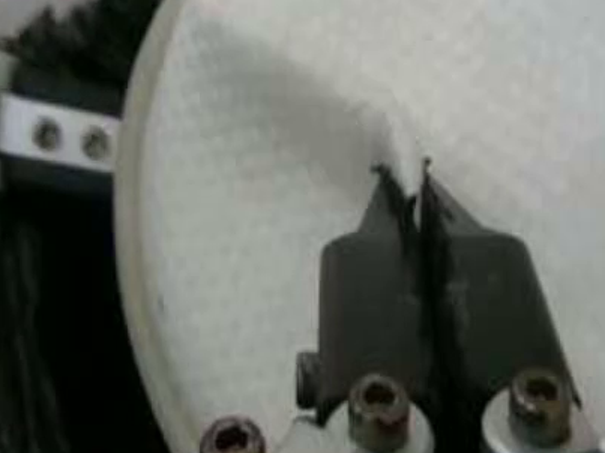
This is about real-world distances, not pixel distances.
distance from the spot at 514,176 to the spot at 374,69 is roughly 3.2 centimetres
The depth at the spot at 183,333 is 15.5 centimetres.
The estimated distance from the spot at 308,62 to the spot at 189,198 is 3.3 centimetres.
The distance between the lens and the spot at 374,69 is 14.8 centimetres.
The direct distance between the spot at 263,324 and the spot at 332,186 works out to 2.5 centimetres.
